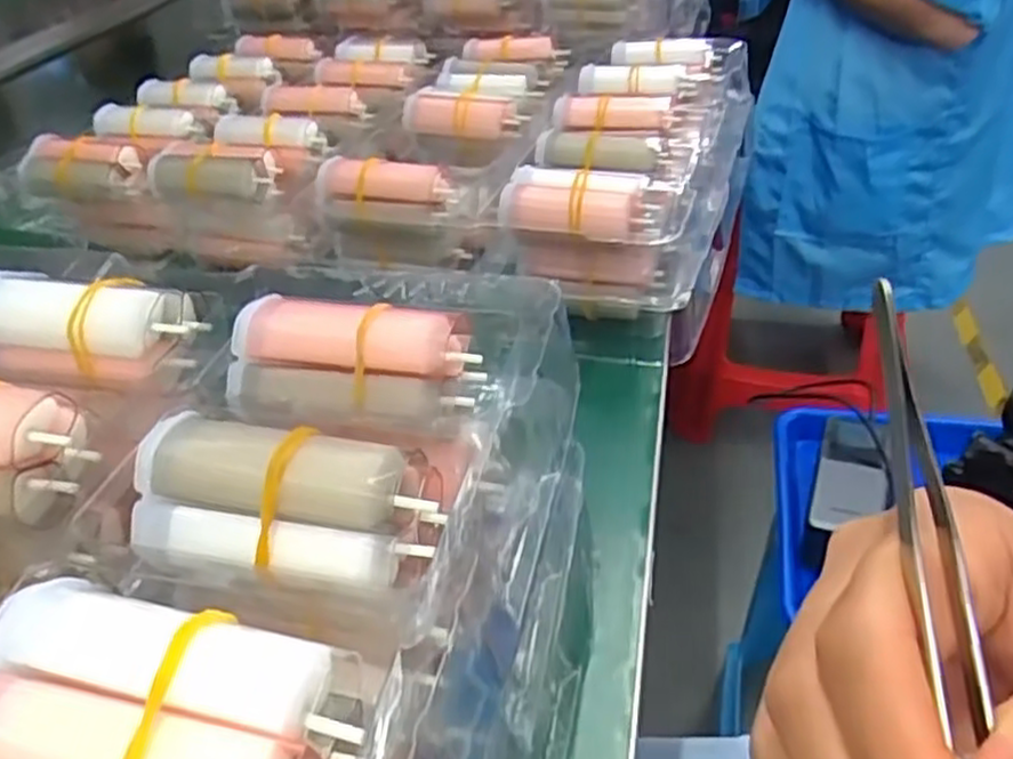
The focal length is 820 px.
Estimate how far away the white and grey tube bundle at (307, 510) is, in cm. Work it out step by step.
Endpoints: (134, 472), (445, 522)
Real span ~ 7.3 cm
Span in the image = sqrt((445 - 134)**2 + (522 - 472)**2) = 315 px
Distance from the camera = focal length * real span / span in the image = 820 * 7.3 / 315 = 19.0 cm
